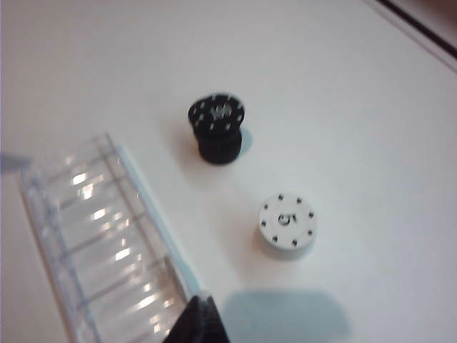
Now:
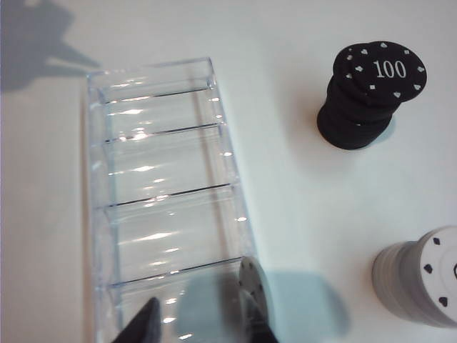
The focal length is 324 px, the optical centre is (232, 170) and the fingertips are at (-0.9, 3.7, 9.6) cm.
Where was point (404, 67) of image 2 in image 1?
[229, 108]
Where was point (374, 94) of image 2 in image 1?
[214, 131]
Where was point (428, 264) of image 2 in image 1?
[263, 221]
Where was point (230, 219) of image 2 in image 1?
[153, 236]
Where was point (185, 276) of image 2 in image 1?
[131, 282]
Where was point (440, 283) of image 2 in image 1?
[272, 229]
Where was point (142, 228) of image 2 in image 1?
[91, 263]
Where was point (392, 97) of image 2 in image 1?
[225, 130]
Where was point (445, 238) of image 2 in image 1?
[270, 203]
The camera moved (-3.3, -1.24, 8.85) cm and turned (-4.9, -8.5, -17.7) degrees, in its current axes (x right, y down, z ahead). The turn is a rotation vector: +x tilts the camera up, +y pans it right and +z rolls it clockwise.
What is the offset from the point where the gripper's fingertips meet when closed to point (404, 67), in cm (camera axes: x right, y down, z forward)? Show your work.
In image 1: (229, 108)
Lens distortion: small
Without the rotation = (229, 108) rotated by (4.9, 8.5, 17.7) degrees = (301, 88)
Disparity in x = 301 - 404 = -103 px
Pixels from centre = 301 - 232 = 69 px
Depth = (focal length * move right - pixels from centre * move ahead) / disparity = (324 * (-3.3) - 69 * 8.85) / (-103) = (-1069.2 - 610.65) / (-103) = -1679.85 / (-103) = 16.3 cm
Right of the camera = (x - centre x) * depth / focal length = (404 - 232) * 16.3 / 324 = 8.7 cm
Down from the camera = (y - centre y) * depth / focal length = (67 - 170) * 16.3 / 324 = -5.2 cm
Offset = (right, down, depth) - fingertips = (8.7, -5.2, 16.3) - (-0.9, 3.7, 9.6) = (9.6, -8.9, 6.7) cm
Between the fingers? no
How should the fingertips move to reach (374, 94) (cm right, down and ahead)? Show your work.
In image 1: (214, 131)
Lens distortion: small
Without the rotation = (214, 131) rotated by (4.9, 8.5, 17.7) degrees = (279, 106)
Disparity in x = 279 - 374 = -95 px
Pixels from centre = 279 - 232 = 47 px
Depth = (focal length * move right - pixels from centre * move ahead) / disparity = (324 * (-3.3) - 47 * 8.85) / (-95) = (-1069.2 - 415.95) / (-95) = -1485.15 / (-95) = 15.6 cm
Right of the camera = (x - centre x) * depth / focal length = (374 - 232) * 15.6 / 324 = 6.8 cm
Down from the camera = (y - centre y) * depth / focal length = (94 - 170) * 15.6 / 324 = -3.7 cm
Offset = (right, down, depth) - fingertips = (6.8, -3.7, 15.6) - (-0.9, 3.7, 9.6) = (7.7, -7.4, 6.0) cm
Between the fingers? no
